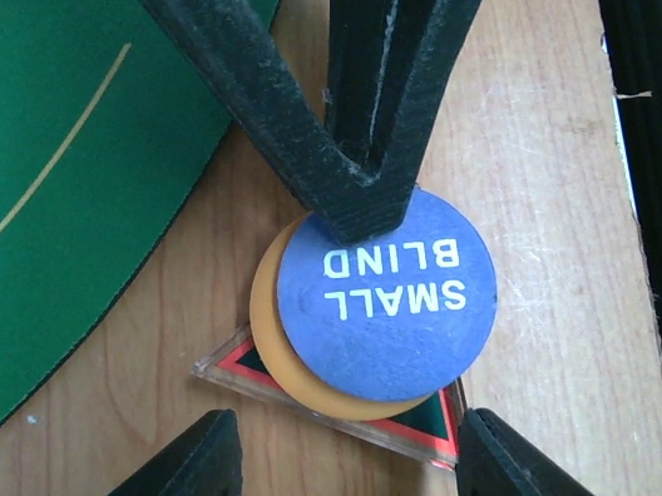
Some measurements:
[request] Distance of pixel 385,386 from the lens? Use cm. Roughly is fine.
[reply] The camera is 10 centimeters from pixel 385,386.
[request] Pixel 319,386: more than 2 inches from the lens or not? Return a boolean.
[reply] True
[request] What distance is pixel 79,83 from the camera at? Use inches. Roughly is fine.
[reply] I'd estimate 5 inches.
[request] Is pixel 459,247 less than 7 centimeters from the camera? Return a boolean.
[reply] False
